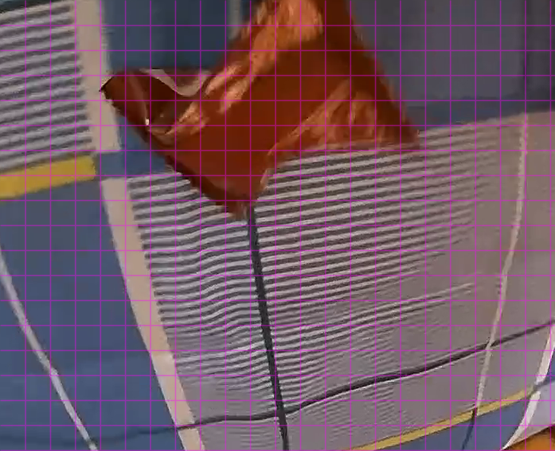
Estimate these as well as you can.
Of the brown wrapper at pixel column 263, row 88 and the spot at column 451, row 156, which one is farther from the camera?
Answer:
The spot at column 451, row 156
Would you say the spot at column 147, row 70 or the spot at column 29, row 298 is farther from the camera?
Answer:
The spot at column 29, row 298
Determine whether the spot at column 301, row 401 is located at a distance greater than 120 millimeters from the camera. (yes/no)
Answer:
Yes
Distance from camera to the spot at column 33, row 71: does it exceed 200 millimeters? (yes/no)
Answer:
No
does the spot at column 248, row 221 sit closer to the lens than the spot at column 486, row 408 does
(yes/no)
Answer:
Yes
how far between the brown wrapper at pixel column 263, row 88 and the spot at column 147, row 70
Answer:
32 millimeters
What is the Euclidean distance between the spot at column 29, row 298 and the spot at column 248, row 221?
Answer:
75 millimeters
